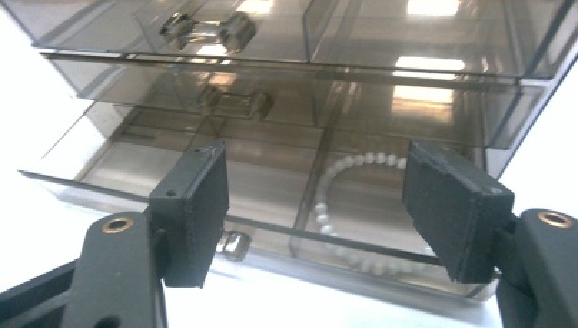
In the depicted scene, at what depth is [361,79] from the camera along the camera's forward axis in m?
0.12

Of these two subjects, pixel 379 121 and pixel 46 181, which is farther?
pixel 46 181

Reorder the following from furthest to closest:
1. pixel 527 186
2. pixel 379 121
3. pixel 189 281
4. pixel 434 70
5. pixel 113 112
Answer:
pixel 113 112 → pixel 527 186 → pixel 379 121 → pixel 434 70 → pixel 189 281

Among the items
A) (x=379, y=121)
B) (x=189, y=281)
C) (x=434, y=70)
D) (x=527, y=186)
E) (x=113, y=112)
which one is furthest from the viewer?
(x=113, y=112)

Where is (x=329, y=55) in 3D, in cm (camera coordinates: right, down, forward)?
(1.5, -4.0, 11.5)

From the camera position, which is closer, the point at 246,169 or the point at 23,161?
the point at 246,169

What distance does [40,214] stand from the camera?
18.6cm

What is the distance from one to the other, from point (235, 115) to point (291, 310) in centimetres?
8.9

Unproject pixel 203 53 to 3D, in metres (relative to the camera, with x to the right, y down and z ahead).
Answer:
(-0.035, -0.045, 0.128)

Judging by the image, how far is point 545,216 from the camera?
2.60 inches

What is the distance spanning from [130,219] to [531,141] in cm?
19.8

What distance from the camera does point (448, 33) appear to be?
3.89 inches

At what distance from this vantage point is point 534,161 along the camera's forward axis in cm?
16.1

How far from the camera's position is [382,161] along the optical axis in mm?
166

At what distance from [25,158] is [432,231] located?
263mm

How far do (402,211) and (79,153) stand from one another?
0.21 m

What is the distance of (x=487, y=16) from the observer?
9.2 cm

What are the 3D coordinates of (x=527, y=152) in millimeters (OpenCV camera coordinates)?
(129, -6, 165)

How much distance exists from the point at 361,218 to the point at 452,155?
0.232 feet

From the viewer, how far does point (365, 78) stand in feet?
0.38

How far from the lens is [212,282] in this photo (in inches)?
5.72

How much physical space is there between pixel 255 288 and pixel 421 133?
9.9 centimetres

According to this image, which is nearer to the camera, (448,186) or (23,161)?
(448,186)
